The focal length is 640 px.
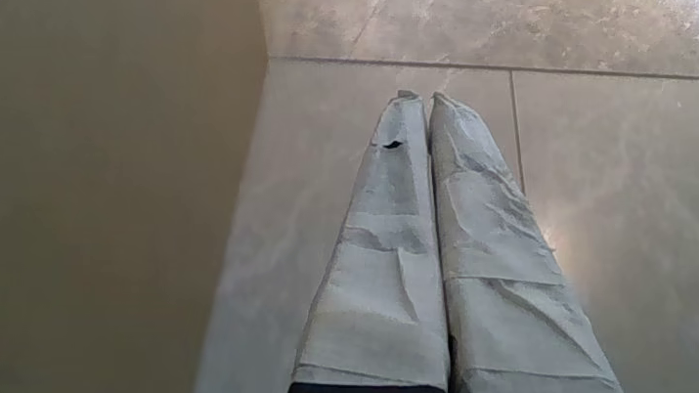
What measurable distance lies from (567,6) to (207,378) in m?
0.880

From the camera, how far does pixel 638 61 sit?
3.441ft

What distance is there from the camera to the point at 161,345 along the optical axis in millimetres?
628

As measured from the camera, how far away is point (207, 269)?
30.10 inches

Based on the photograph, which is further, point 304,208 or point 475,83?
point 475,83

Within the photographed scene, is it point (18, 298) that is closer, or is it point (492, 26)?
point (18, 298)

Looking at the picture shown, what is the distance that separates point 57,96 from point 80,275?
0.423 ft

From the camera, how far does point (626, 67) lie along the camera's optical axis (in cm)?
104.0

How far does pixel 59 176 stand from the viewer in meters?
0.413

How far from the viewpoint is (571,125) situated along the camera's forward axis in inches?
38.07

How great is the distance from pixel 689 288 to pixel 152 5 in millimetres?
716

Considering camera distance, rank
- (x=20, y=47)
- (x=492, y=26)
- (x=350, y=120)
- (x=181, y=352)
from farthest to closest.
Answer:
(x=492, y=26) → (x=350, y=120) → (x=181, y=352) → (x=20, y=47)

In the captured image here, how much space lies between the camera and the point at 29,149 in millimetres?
377

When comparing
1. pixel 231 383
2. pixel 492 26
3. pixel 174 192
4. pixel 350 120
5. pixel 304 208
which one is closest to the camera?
pixel 174 192

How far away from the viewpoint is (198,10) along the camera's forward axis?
0.676 m

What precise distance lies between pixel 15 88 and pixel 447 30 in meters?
0.855

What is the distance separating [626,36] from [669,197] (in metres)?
0.347

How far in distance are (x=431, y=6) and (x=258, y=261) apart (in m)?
0.590

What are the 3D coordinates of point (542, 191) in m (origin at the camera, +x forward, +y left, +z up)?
(0.898, -0.272, 0.008)

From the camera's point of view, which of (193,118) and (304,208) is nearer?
(193,118)

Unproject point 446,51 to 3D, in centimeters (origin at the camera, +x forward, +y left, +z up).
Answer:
(106.9, -16.4, 24.9)

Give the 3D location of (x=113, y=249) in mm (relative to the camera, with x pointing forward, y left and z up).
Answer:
(507, 185, -41)

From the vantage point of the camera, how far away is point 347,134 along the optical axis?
3.160 ft
